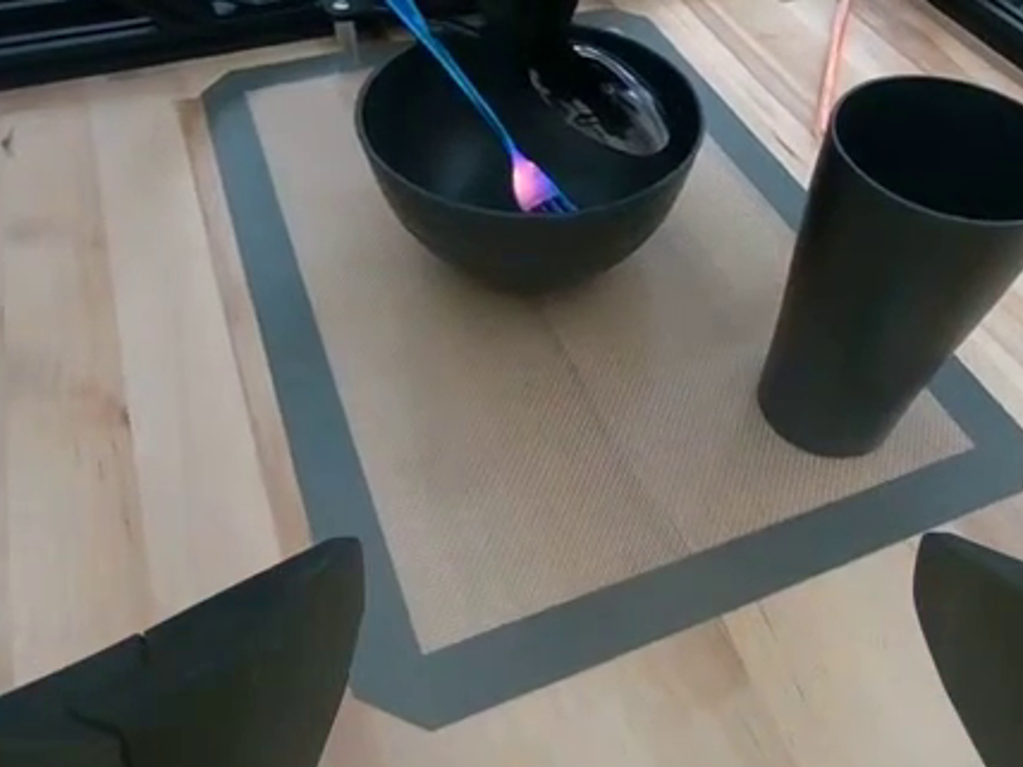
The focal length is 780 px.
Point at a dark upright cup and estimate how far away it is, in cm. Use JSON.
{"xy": [914, 266], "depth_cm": 23.3}
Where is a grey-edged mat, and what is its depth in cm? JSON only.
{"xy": [295, 359], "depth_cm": 34.3}
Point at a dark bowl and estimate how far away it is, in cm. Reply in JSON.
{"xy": [440, 228], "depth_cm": 30.7}
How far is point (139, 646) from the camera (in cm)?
7.3
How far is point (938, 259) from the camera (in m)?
0.228
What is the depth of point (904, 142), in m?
0.271
